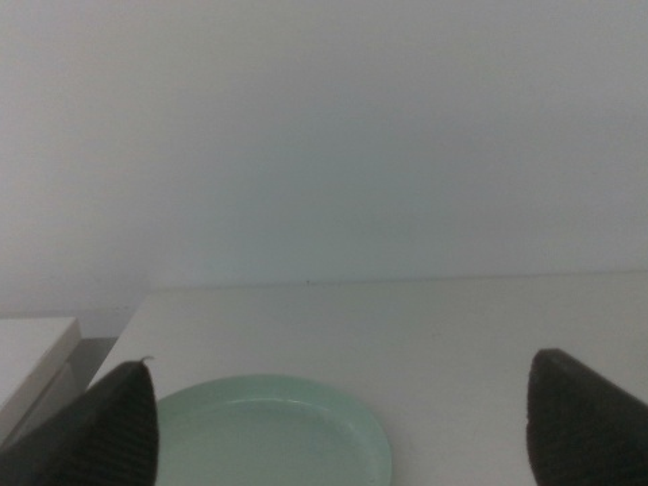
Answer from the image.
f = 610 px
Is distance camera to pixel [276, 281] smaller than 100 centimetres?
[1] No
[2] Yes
[2]
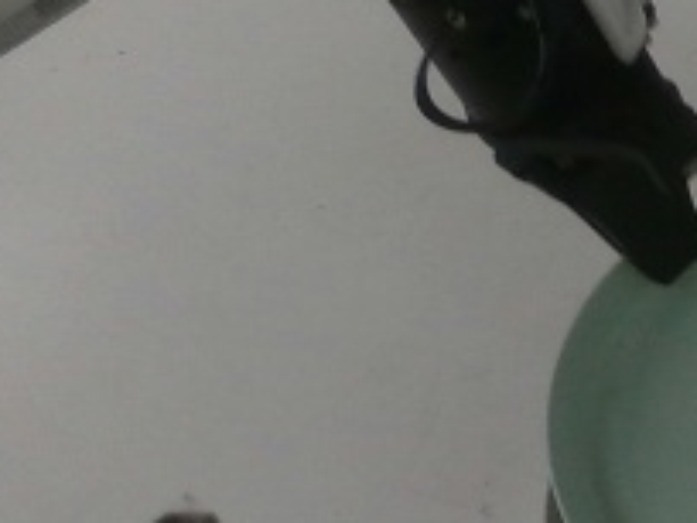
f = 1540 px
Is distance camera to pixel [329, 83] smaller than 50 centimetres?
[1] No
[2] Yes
[1]
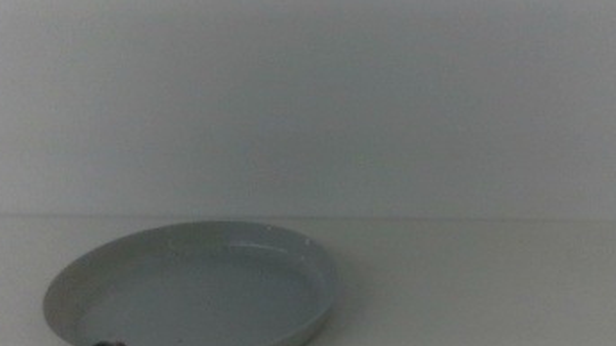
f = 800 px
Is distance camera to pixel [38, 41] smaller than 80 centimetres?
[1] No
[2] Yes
[2]
